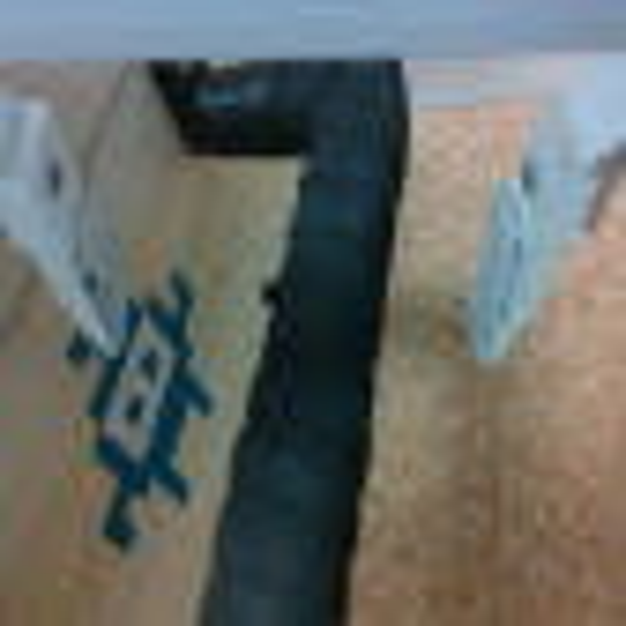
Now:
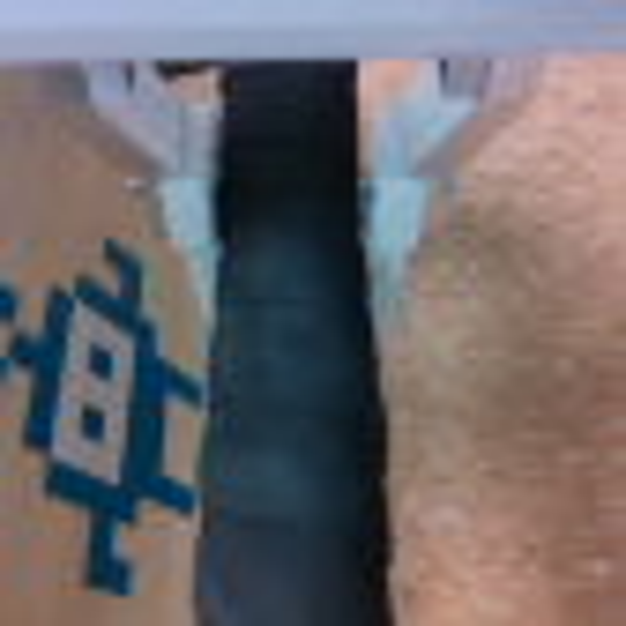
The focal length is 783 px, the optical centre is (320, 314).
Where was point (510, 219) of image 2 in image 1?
out of view
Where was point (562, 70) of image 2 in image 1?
out of view
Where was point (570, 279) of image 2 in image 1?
out of view
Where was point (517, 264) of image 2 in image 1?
out of view
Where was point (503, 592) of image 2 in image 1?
out of view
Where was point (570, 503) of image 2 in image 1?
out of view
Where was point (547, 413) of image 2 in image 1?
out of view
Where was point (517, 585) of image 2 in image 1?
out of view
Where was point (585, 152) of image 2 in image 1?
out of view
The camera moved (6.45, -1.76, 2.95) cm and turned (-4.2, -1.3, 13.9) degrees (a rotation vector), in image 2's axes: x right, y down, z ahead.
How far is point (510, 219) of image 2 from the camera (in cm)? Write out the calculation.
Match in image 1: out of view, so can't triangulate
Depth ~ 30.7 cm
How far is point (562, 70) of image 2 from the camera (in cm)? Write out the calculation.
Match in image 1: out of view, so can't triangulate
Depth ~ 32.9 cm
